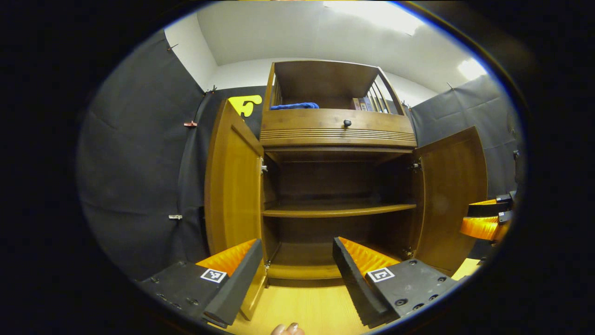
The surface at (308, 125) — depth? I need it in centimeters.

45.6 cm.

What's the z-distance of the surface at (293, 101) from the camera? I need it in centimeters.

91.3 cm.

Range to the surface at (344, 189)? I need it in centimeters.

76.2 cm.

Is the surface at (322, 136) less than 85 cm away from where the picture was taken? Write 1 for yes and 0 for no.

1

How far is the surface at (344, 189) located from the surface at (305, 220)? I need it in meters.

0.280 m.

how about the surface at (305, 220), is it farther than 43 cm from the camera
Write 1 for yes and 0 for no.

1

